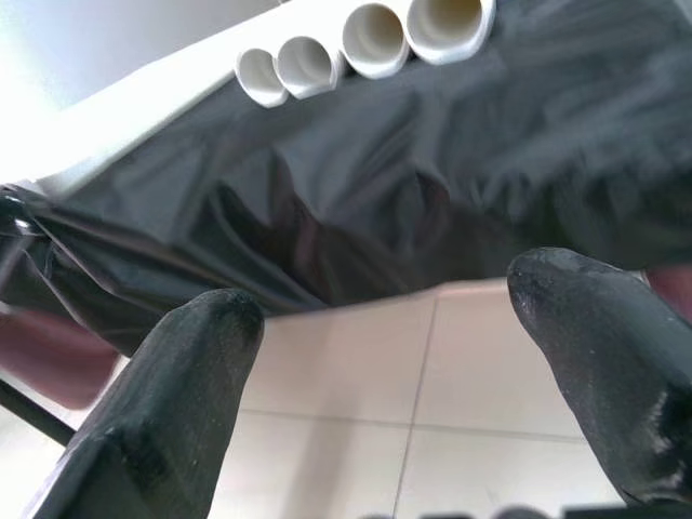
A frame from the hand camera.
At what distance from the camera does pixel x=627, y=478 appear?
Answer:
I'd estimate 6.8 centimetres.
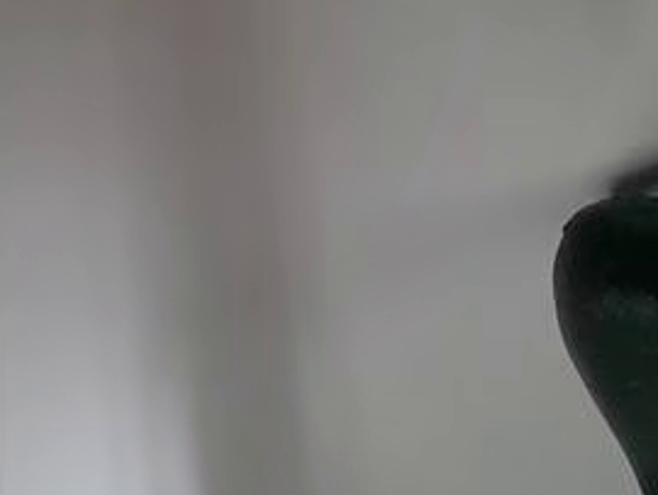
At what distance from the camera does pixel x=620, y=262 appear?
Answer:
I'd estimate 9.5 centimetres.
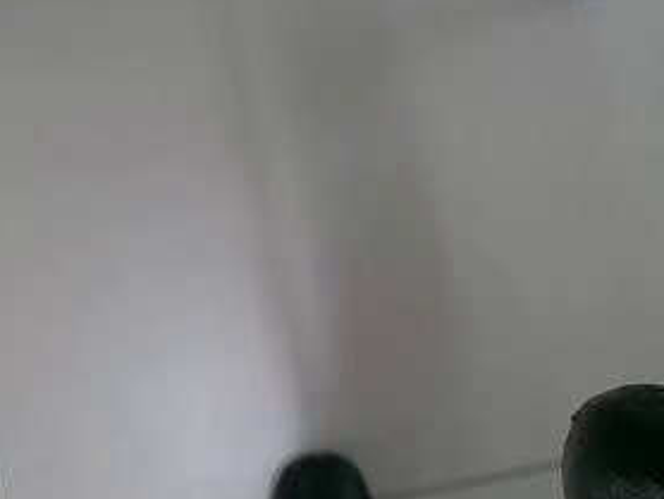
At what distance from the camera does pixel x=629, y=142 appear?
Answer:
I'd estimate 66.6 centimetres.
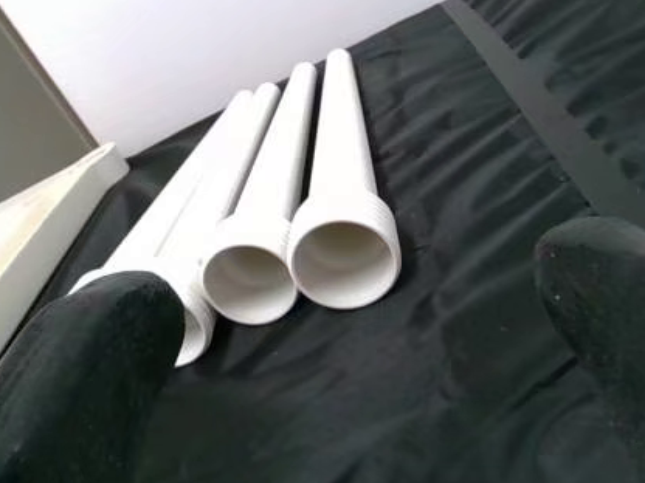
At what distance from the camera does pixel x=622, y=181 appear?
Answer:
I'd estimate 26.0 centimetres.
